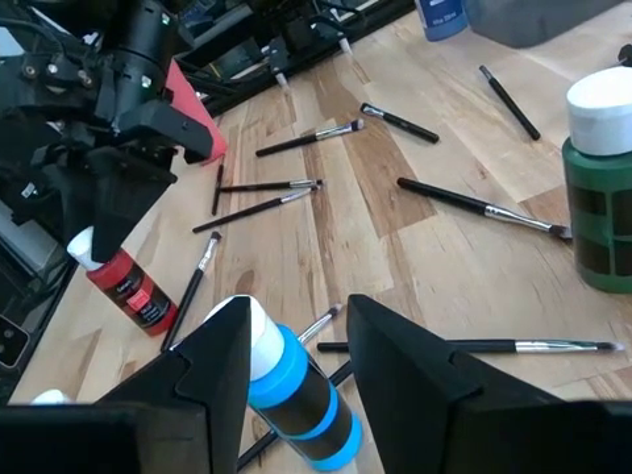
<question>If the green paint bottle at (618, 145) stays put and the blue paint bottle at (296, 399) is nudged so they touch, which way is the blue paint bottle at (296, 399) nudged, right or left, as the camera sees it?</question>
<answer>right</answer>
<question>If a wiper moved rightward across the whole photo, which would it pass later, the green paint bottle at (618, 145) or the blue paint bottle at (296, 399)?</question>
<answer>the green paint bottle</answer>
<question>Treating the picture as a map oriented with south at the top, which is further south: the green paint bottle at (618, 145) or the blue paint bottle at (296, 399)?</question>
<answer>the green paint bottle</answer>
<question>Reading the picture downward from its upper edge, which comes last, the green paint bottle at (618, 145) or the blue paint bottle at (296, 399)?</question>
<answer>the blue paint bottle</answer>
